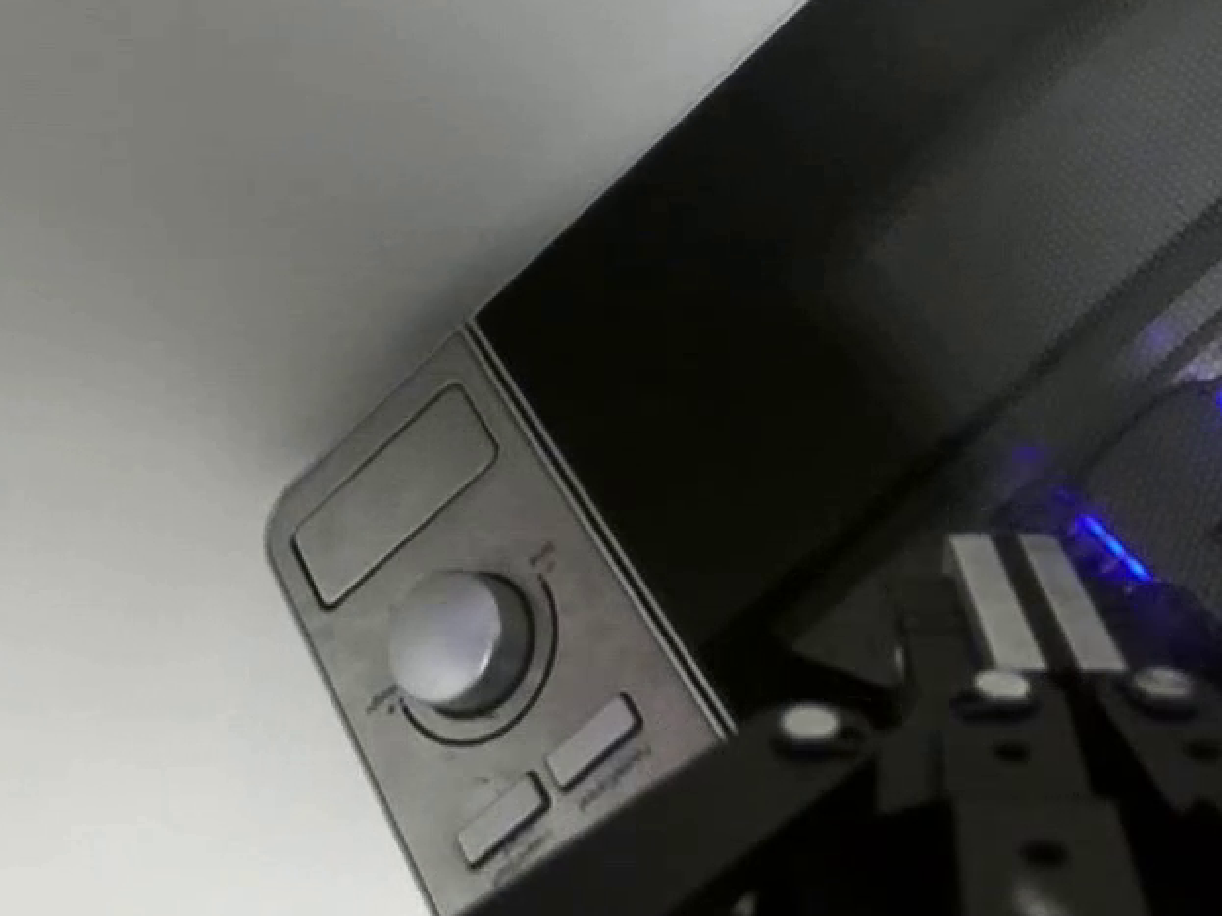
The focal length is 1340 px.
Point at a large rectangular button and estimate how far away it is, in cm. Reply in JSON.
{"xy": [609, 730], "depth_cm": 28.2}
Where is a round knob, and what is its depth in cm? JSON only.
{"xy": [459, 636], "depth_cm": 29.2}
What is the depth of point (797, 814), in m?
0.108
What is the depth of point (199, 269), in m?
0.296
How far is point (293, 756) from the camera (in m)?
0.461
